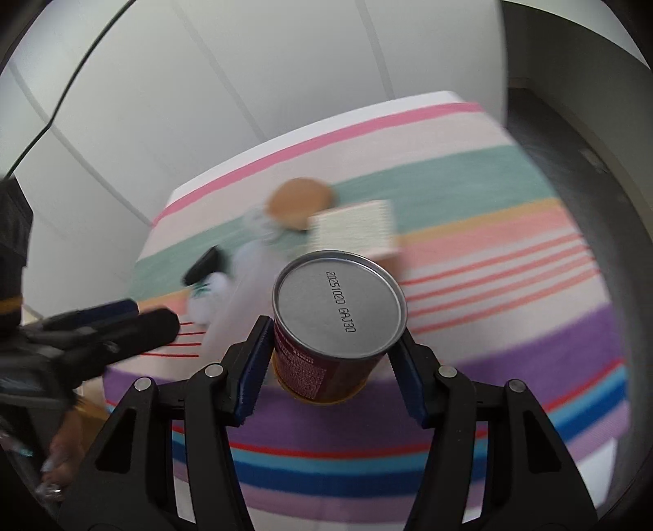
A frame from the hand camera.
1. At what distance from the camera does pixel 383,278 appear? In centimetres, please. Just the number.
10.4
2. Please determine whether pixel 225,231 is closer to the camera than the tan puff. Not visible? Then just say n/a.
No
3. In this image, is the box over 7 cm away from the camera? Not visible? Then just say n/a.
Yes
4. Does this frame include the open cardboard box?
No
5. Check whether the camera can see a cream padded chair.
No
